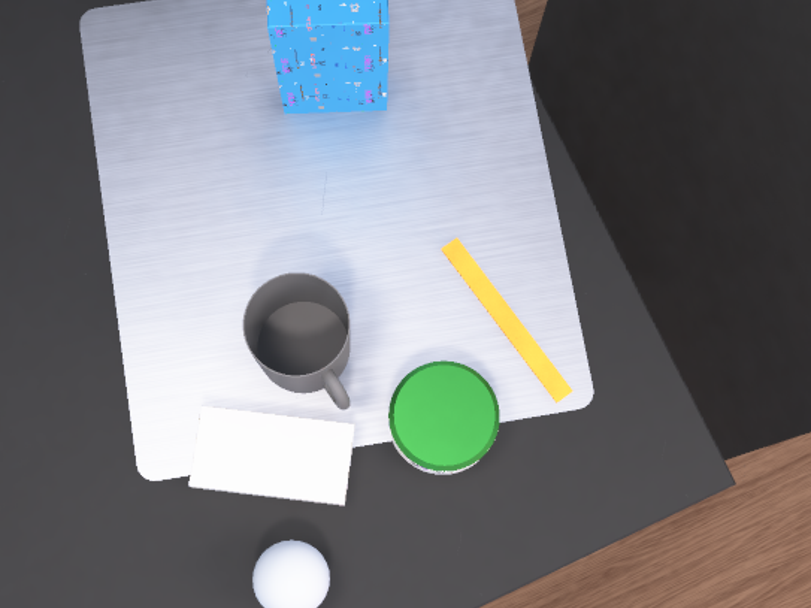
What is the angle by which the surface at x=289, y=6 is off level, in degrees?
0
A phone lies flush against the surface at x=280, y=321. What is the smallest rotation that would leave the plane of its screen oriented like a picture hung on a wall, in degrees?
89
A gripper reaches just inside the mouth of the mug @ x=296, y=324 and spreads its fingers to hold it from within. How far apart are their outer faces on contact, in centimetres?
7.5
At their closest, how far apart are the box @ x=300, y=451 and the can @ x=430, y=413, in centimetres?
2.6
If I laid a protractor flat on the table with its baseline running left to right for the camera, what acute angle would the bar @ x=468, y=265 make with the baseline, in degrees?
54
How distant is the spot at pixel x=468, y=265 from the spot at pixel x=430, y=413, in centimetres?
13.3
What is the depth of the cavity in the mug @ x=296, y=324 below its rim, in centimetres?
8.0
